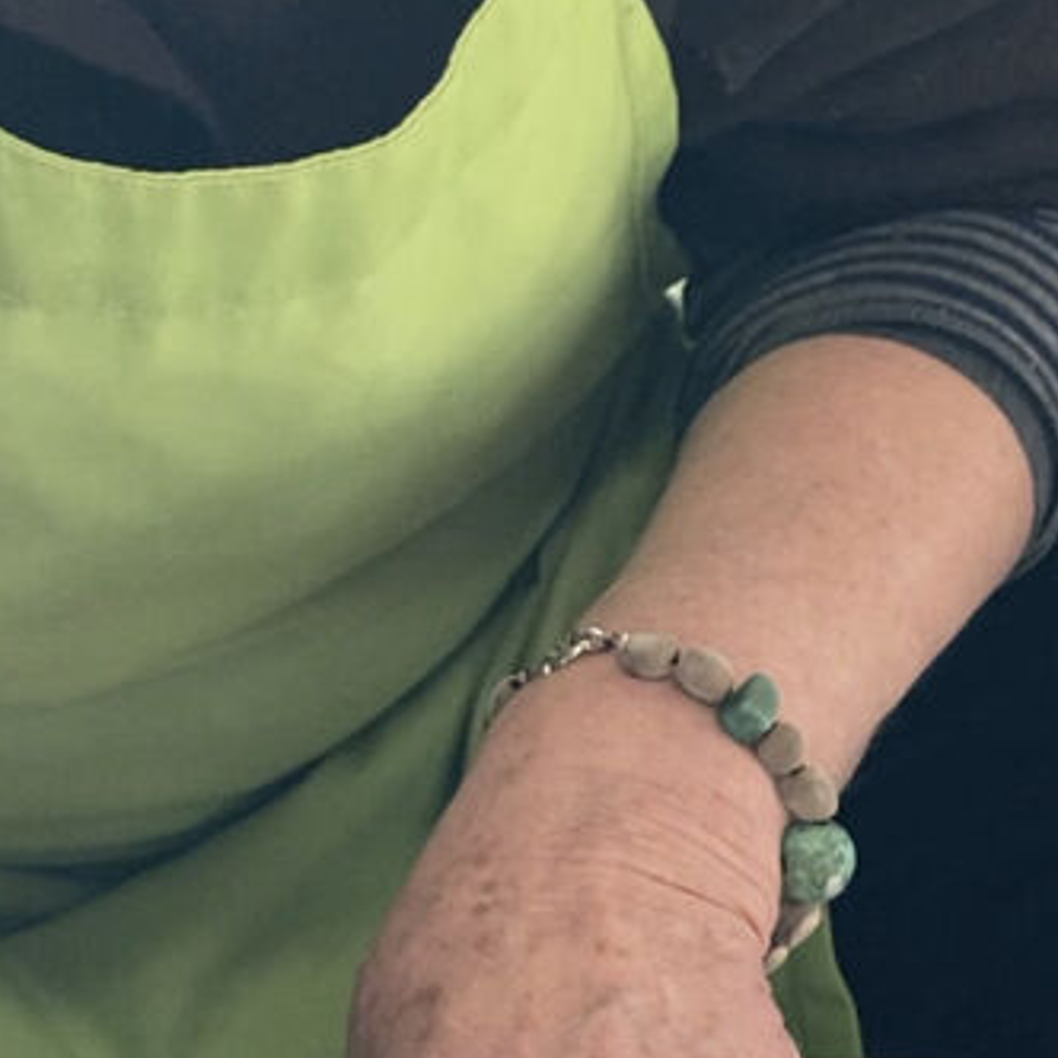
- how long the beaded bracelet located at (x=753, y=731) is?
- 0.067 m
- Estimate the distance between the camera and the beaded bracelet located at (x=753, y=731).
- 0.899 m
